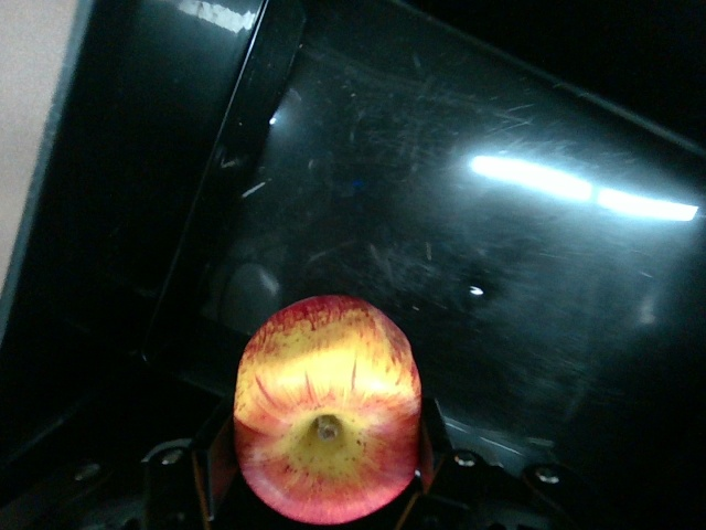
- spatial distance pixel (345, 374) to the apple at (329, 377): 0.005 m.
- distance to pixel (556, 210) minus distance to pixel (212, 459): 0.086 m.
- pixel (345, 374) depth: 0.127 m.
